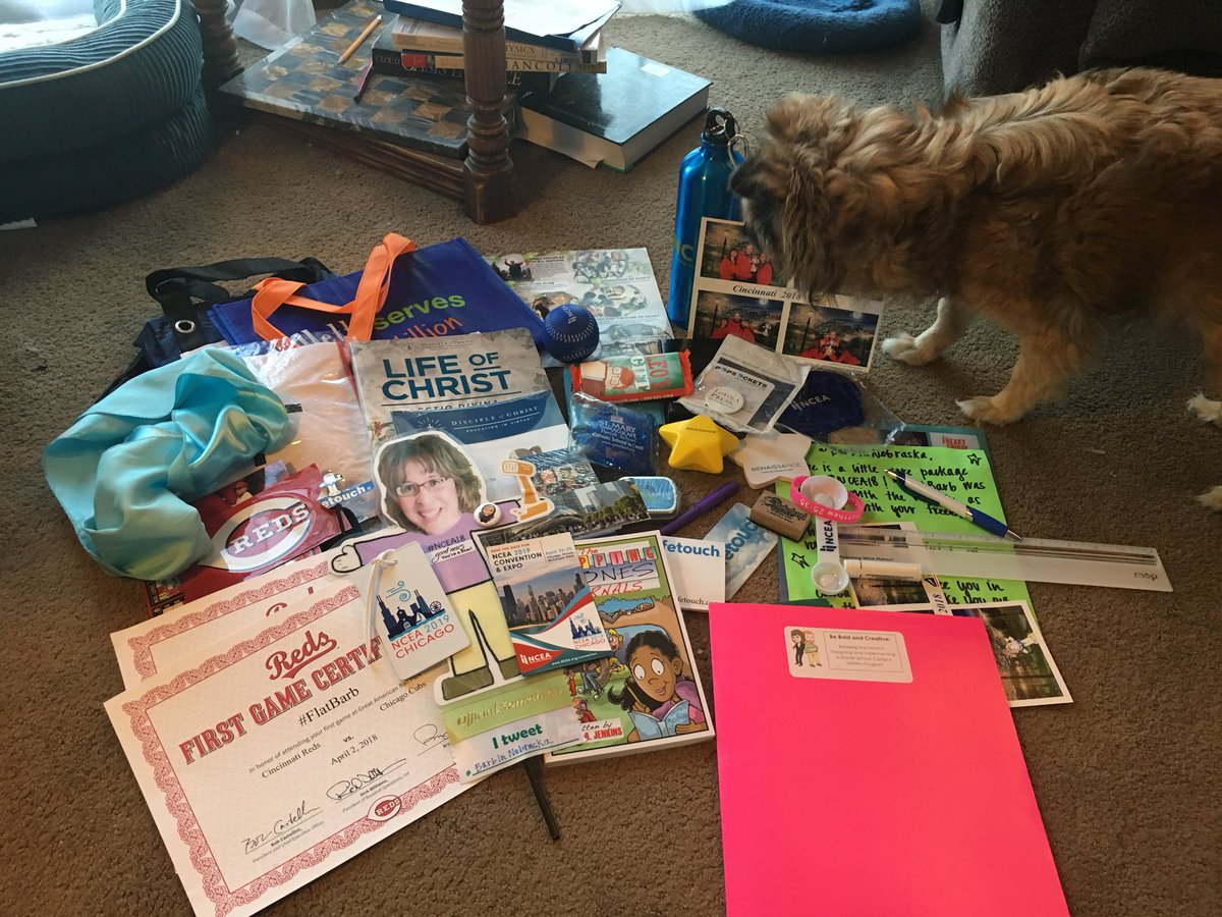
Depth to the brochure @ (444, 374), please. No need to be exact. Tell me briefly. The camera sees the brochure @ (444, 374) at a depth of 1.18 meters.
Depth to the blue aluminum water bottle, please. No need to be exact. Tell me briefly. The camera sees the blue aluminum water bottle at a depth of 1.17 meters.
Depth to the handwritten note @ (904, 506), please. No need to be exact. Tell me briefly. The camera sees the handwritten note @ (904, 506) at a depth of 1.11 meters.
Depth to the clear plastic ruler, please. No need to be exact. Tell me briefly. The camera sees the clear plastic ruler at a depth of 1.08 meters.
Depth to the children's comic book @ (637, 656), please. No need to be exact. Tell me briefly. The camera sees the children's comic book @ (637, 656) at a depth of 0.99 meters.
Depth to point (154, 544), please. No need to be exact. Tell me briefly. The camera sees point (154, 544) at a depth of 0.99 meters.
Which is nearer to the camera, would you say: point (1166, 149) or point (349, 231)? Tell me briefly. Of point (1166, 149) and point (349, 231), the lower depth value goes to point (1166, 149).
